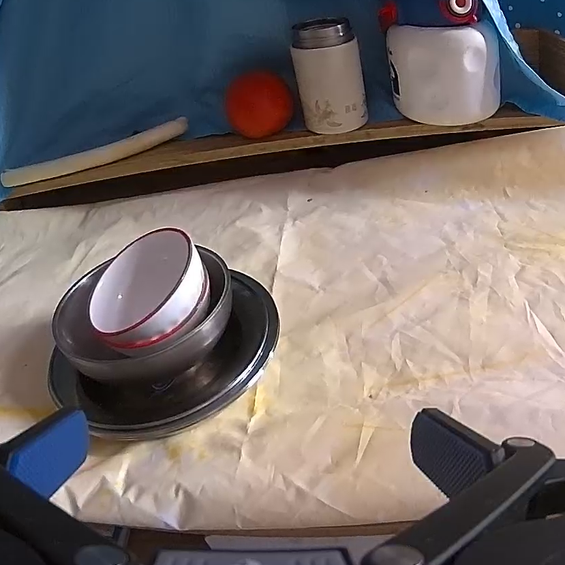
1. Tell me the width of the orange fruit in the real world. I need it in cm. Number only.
6.9
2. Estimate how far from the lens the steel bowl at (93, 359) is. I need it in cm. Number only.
29.8
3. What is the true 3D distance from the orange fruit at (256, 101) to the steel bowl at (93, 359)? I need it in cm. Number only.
30.8
